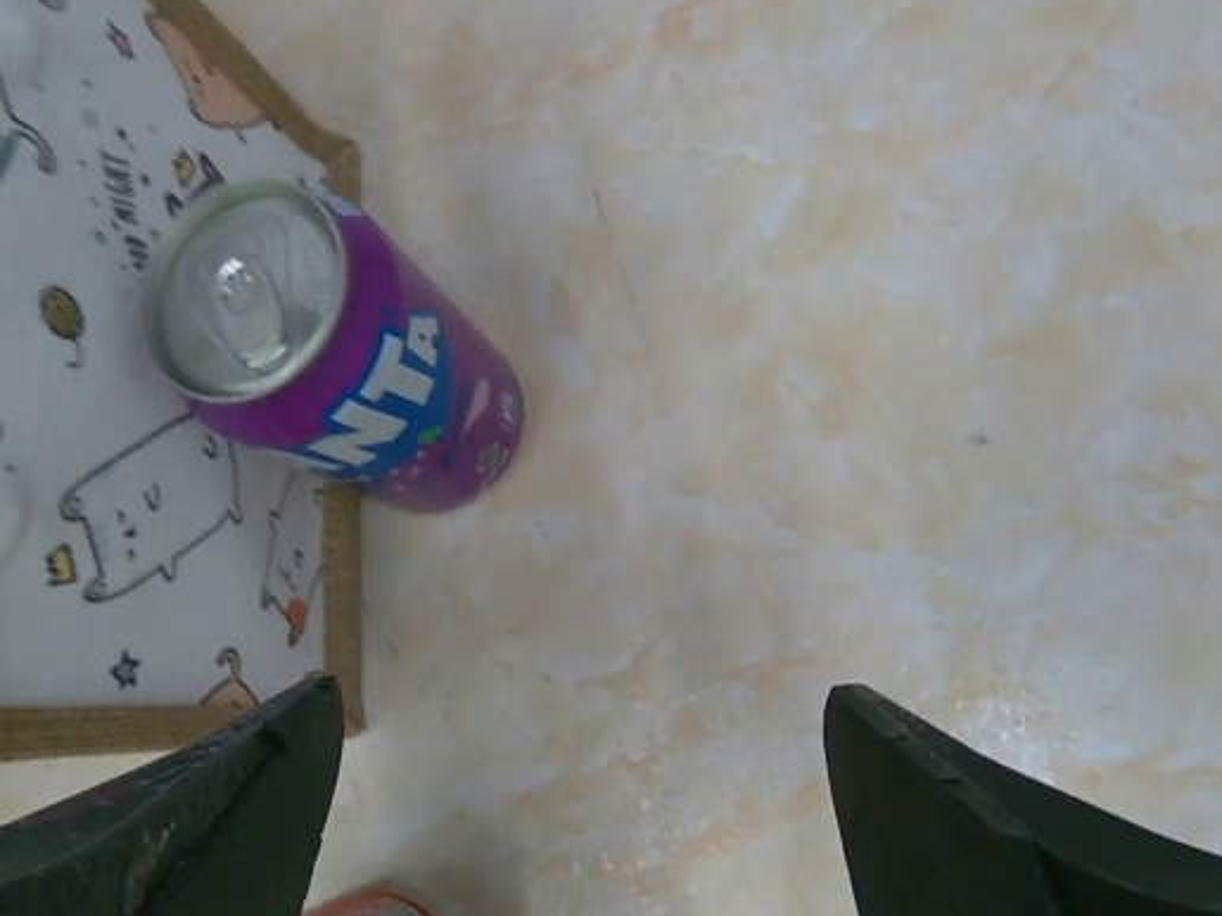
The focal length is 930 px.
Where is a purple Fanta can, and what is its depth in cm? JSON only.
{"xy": [300, 331], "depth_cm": 20.9}
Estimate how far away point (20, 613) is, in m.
0.194
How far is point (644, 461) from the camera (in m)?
0.304
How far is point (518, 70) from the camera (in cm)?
33.5
